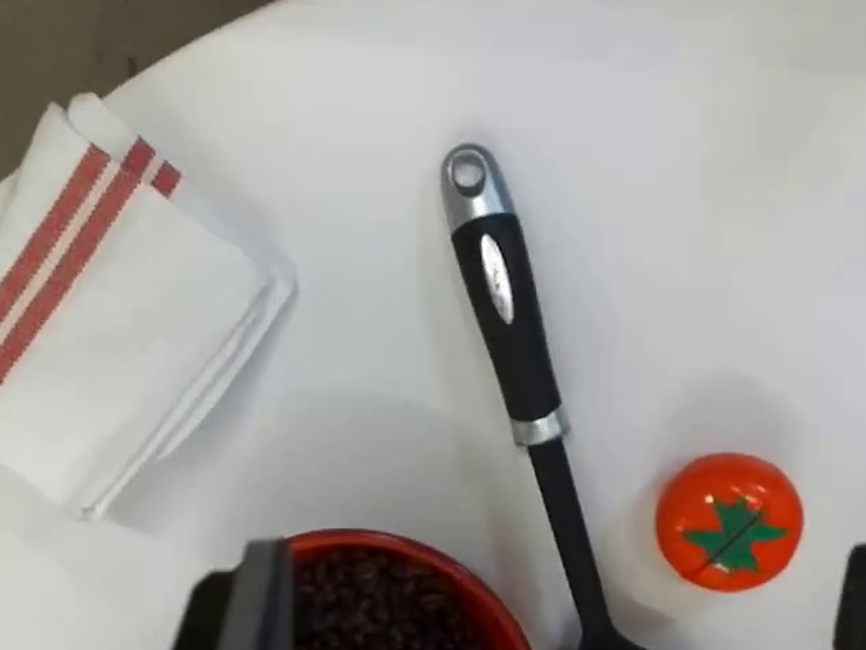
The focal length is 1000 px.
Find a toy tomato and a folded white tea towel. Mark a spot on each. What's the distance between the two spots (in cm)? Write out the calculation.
Toy tomato: pixel (729, 522), depth: about 41.1 cm
Folded white tea towel: pixel (126, 326), depth: about 44.0 cm
Offset across the image: about 26.8 cm
Depth offset = 44.0 - 41.1 = 2.9 cm
Straight-line distance = sqrt(offset across the image^2 + depth offset^2) = sqrt(26.8^2 + 2.9^2) = 27.0 cm
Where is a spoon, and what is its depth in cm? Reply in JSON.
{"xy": [564, 531], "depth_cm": 44.2}
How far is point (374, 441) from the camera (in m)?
0.48
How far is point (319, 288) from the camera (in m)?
0.47
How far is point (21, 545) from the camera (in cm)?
52.8
